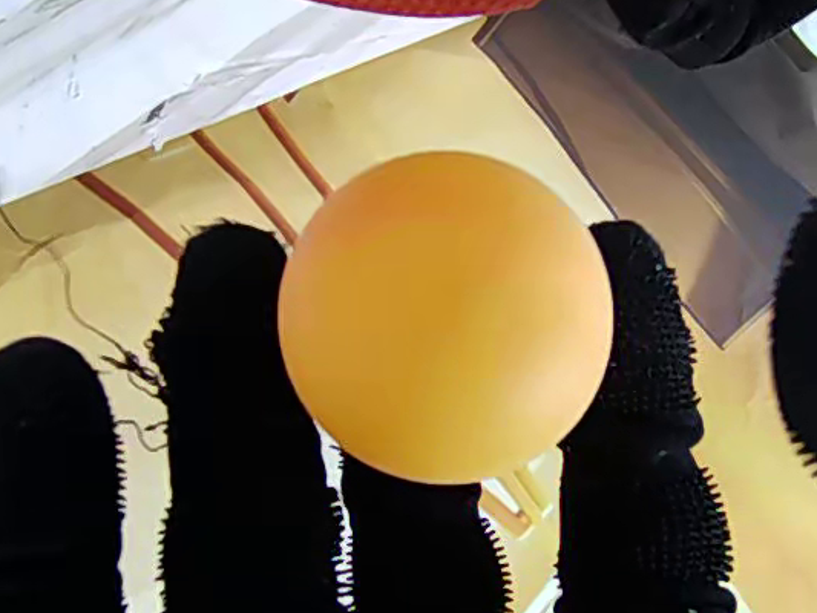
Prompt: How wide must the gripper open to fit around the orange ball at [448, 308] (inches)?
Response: approximately 1.4 inches

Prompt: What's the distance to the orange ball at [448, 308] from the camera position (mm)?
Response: approximately 84 millimeters

